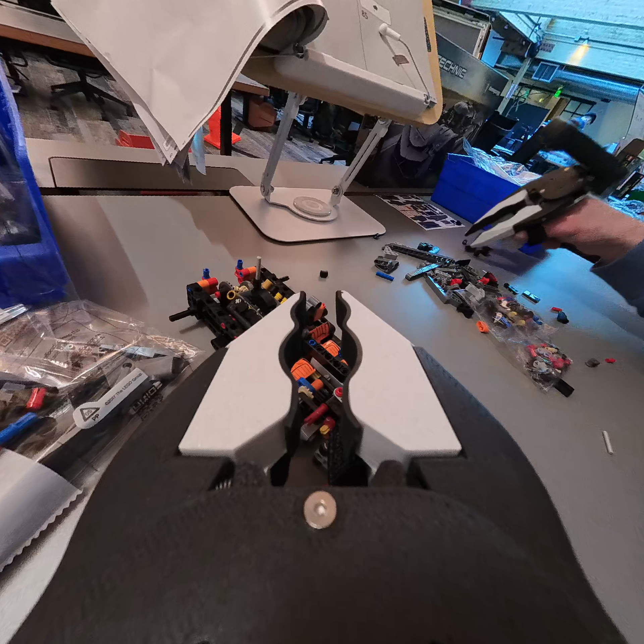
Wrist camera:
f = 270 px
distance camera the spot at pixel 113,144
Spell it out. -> Two thousand two hundred eighty-six millimetres
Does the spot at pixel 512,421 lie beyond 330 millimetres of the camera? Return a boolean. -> False
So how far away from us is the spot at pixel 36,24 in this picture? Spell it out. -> One thousand twenty-seven millimetres
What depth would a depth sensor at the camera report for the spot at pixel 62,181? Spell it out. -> Three hundred twenty millimetres
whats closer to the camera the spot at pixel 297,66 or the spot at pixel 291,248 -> The spot at pixel 297,66
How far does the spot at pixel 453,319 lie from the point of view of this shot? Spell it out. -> Three hundred twenty-seven millimetres
